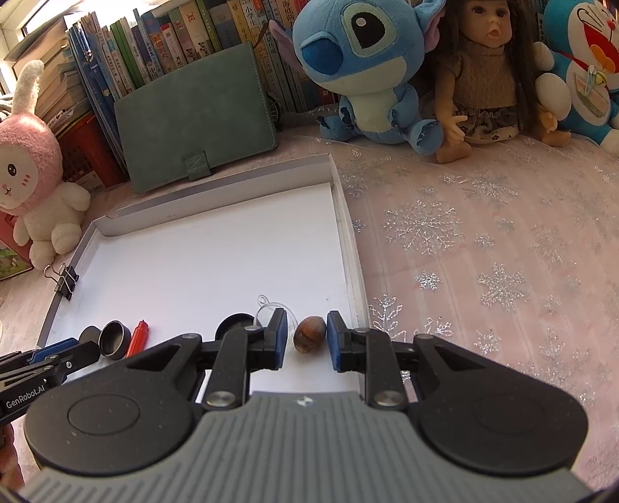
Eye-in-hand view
How far into the scene is the surface at column 453, row 163, counting from the camera, in centimeters? Roughly 26.0 centimeters
If you measured straight from the surface at column 380, row 179 to the doll at column 484, row 77 with a ruler, what would you get, in centimeters? If it isn't there, say "can't see it". Roughly 18.2 centimeters
Between the brown nut and the surface at column 225, row 208, which is further from where the shot was taken? If it isn't there, say "can't see it". The surface at column 225, row 208
How far is the surface at column 238, row 218 from where the picture was taken, in centimeters? Roughly 26.4 centimeters
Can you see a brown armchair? No
